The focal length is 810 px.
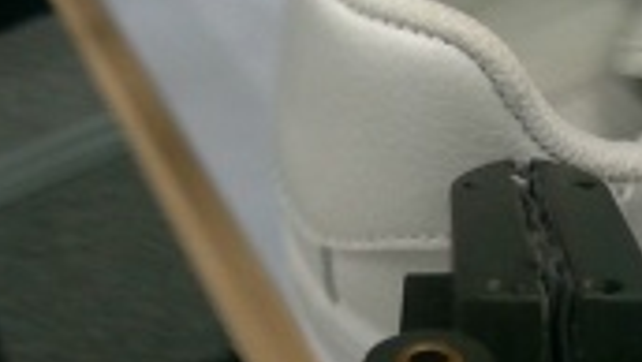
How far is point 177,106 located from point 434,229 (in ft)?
0.450

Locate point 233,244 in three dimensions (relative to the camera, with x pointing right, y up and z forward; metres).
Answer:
(-0.021, -0.016, 0.213)

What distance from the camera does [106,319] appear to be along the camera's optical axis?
106.2 centimetres

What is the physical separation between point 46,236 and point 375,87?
3.650ft

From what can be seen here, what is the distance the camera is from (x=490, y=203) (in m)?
0.096

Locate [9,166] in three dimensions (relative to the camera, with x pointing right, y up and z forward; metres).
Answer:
(-0.439, 0.021, 1.253)

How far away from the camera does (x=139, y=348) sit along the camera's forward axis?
102.7 cm

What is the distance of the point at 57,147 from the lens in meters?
1.268

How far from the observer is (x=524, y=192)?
0.103m

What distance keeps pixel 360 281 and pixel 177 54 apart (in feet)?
0.463

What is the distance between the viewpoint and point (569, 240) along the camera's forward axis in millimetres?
85

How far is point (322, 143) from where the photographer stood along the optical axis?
5.26 inches

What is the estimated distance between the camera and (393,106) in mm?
117

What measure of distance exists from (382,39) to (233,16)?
173mm

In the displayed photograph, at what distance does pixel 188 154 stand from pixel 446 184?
0.422 ft

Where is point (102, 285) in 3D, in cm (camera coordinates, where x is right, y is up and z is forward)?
(-27.2, -13.4, 109.5)

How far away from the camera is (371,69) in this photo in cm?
11.4

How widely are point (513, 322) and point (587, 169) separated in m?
0.044
